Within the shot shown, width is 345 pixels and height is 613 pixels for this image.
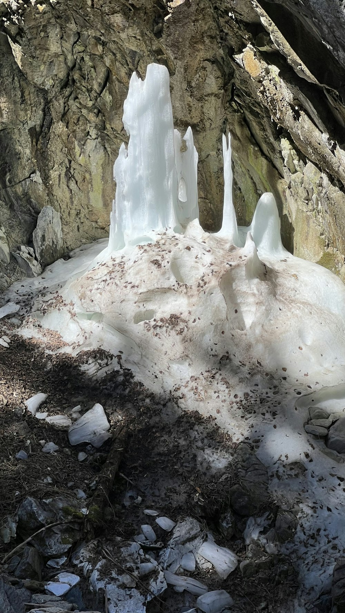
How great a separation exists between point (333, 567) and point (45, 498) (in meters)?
1.91

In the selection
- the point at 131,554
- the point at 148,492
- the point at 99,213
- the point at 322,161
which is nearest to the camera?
the point at 131,554

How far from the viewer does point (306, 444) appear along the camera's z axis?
4012 millimetres

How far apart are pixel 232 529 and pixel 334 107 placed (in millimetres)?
3225

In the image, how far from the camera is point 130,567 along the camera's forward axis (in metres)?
3.09

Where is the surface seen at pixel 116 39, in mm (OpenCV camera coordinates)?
(-689, -3300, 6219)

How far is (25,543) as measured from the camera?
3.12 metres

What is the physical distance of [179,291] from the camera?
5.27 metres

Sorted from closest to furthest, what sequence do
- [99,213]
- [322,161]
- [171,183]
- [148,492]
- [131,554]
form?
[131,554]
[148,492]
[322,161]
[171,183]
[99,213]

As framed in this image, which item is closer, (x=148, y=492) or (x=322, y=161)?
(x=148, y=492)

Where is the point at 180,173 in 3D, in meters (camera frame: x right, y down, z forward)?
(0.10, -1.60, 6.02)

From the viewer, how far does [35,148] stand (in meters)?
6.84

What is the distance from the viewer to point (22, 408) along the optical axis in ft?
14.6

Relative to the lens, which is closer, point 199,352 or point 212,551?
point 212,551

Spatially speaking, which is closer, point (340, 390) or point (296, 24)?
point (296, 24)

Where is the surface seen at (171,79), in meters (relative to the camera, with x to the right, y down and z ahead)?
(-0.01, -2.90, 6.41)

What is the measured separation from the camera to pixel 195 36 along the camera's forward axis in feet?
19.2

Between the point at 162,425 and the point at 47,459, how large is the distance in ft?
3.39

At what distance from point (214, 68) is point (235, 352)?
11.8 feet

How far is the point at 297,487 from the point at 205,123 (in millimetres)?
4898

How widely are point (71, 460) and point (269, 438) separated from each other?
1.61m

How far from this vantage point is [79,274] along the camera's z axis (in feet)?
19.9

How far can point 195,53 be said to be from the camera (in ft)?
19.9
